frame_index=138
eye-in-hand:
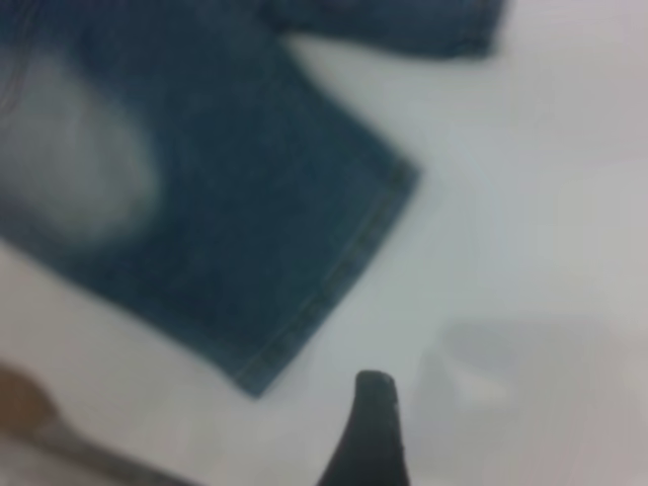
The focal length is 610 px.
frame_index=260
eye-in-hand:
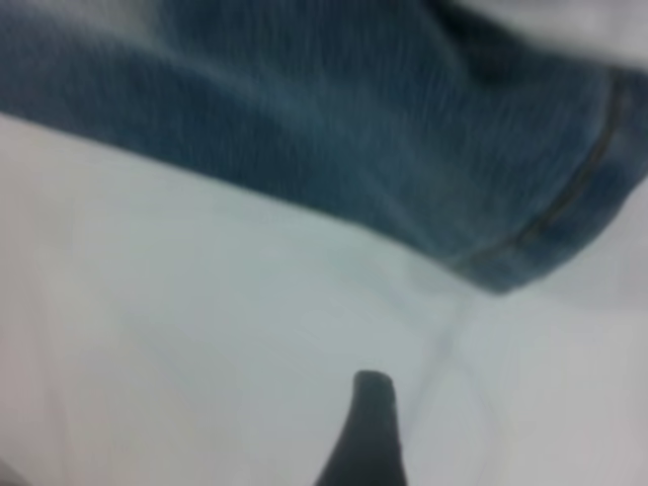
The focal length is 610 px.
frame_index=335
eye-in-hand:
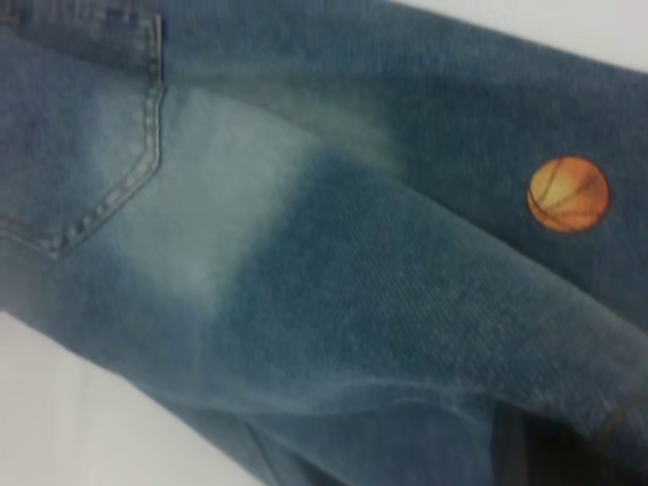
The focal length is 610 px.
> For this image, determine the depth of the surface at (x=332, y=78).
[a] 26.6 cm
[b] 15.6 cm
a
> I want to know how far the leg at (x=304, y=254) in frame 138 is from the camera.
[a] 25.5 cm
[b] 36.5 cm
b
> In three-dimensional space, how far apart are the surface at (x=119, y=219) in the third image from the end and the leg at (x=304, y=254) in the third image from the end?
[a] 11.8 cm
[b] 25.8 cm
a
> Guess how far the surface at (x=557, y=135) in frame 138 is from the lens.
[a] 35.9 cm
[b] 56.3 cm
a
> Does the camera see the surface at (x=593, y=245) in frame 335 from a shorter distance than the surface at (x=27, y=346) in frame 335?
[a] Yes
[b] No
a
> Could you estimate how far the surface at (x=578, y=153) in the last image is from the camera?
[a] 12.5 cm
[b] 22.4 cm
b
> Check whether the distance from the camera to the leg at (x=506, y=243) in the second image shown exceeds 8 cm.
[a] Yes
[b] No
a
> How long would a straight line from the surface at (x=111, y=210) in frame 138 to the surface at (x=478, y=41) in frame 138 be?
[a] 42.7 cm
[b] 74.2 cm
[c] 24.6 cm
c
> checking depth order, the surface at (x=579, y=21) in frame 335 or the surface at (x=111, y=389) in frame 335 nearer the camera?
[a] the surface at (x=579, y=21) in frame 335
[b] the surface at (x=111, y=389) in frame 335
a
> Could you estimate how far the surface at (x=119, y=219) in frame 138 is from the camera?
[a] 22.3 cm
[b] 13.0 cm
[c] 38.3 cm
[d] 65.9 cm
c
